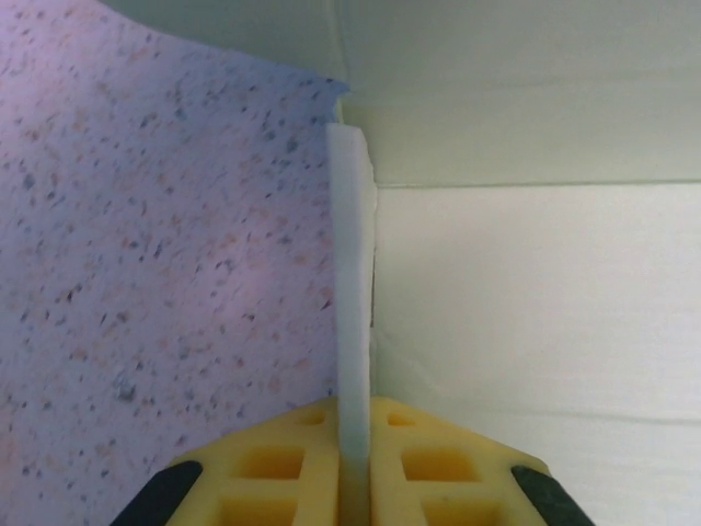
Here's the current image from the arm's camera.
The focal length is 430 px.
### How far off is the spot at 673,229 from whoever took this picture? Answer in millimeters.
~96 millimeters

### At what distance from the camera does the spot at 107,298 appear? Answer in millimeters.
~123 millimeters

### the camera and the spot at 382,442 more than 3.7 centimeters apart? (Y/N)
Y

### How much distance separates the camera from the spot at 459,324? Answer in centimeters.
~10.3 centimeters

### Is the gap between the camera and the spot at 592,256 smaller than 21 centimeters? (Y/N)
Y

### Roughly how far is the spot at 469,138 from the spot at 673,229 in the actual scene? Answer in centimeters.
~5.3 centimeters

